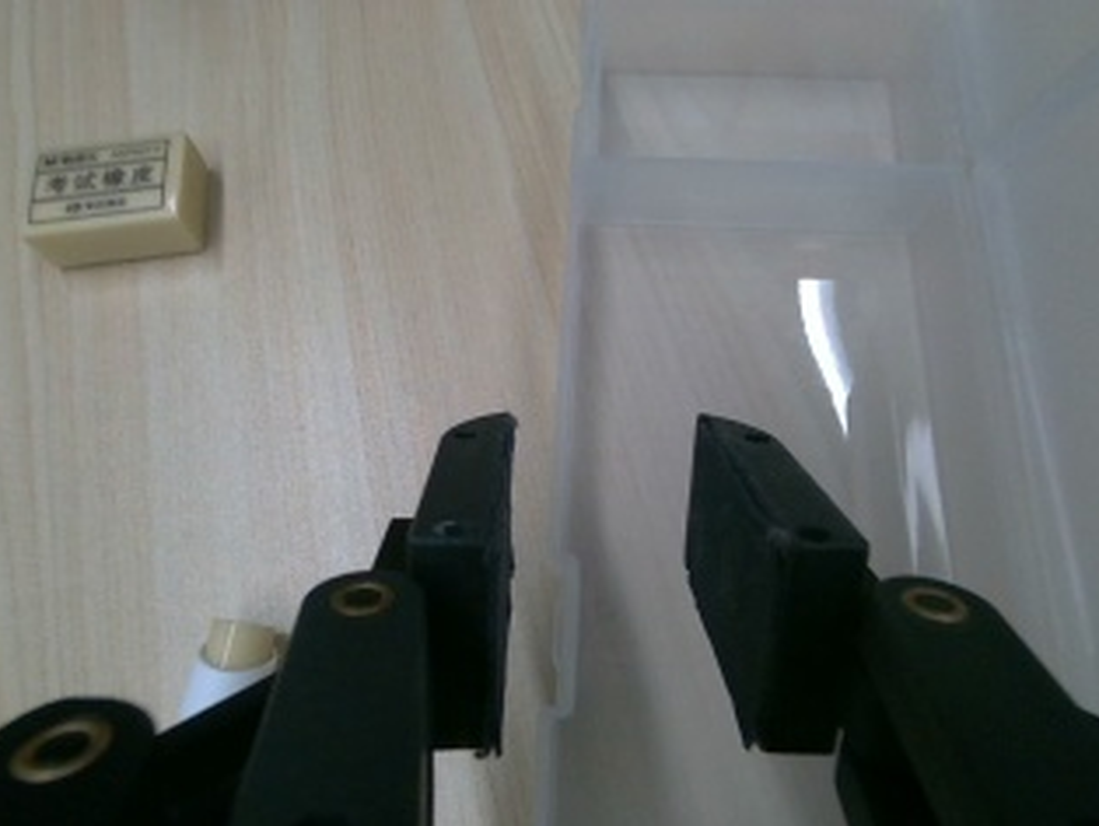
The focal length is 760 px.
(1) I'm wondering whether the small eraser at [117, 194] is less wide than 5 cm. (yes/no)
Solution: Yes
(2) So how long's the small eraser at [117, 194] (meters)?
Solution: 0.033 m
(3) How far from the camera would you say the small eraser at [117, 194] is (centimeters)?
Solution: 15.1 cm
